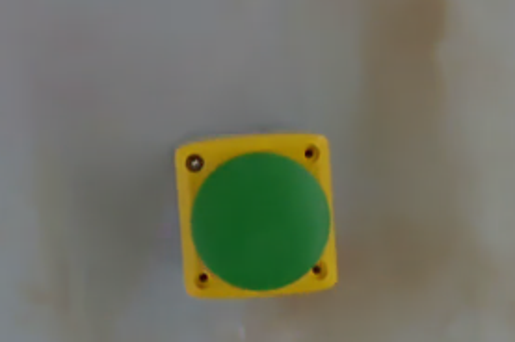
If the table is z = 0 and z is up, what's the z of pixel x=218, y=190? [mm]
Roughly 75 millimeters.
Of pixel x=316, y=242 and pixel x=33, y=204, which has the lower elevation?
Pixel x=33, y=204.
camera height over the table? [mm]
Roughly 431 millimeters.
